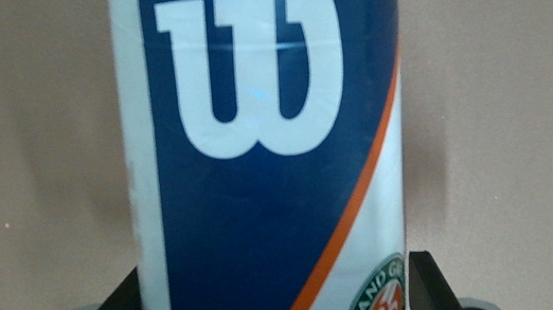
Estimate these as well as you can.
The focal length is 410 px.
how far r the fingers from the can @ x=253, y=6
Straight-line range from the fingertips to the can @ x=253, y=6: 0.113 m.

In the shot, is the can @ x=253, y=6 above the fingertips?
Yes.

